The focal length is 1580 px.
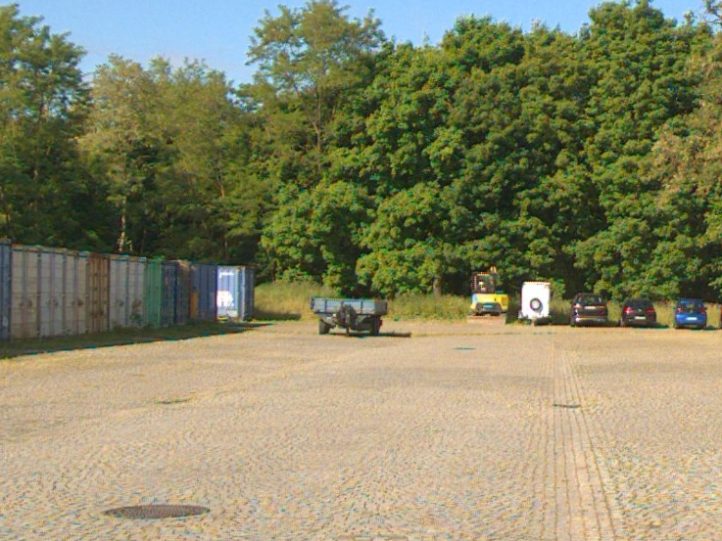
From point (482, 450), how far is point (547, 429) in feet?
9.87

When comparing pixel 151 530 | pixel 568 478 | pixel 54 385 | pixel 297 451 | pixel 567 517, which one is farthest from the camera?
pixel 54 385

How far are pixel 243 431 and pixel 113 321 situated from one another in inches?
1419

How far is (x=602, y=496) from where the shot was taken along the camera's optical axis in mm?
12328

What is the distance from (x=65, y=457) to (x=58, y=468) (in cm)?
105

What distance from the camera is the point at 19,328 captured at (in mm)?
43897

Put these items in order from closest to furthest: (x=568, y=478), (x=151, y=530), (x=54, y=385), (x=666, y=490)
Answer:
(x=151, y=530) < (x=666, y=490) < (x=568, y=478) < (x=54, y=385)

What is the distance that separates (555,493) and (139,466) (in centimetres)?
393

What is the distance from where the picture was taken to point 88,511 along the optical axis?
11.4 m

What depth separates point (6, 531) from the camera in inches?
411

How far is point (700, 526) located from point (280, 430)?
343 inches

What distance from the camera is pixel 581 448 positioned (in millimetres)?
16728

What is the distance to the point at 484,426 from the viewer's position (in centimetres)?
1943

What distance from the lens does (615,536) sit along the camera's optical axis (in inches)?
402

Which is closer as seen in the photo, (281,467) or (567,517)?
(567,517)

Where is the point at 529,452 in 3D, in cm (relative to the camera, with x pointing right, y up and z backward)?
(171, -177, -1603)

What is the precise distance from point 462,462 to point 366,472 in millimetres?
1365

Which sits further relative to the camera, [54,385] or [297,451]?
[54,385]

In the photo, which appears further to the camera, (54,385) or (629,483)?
(54,385)

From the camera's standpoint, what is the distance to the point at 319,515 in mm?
11109

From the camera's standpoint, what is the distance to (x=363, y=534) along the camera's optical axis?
33.1 feet

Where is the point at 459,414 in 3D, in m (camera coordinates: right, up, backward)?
(1.30, -1.82, -21.00)

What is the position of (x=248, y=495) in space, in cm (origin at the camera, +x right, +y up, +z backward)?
(-85, -163, -1223)
